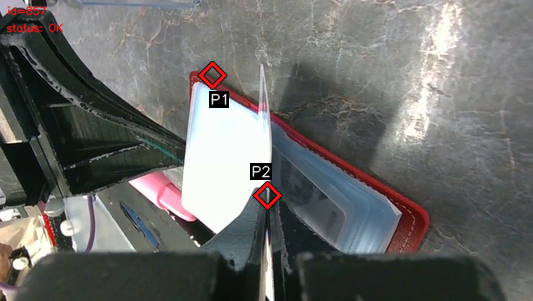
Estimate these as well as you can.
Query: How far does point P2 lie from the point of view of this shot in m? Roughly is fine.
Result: about 0.13 m
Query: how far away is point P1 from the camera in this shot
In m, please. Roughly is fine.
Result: about 0.20 m
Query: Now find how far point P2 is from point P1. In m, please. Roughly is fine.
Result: about 0.10 m
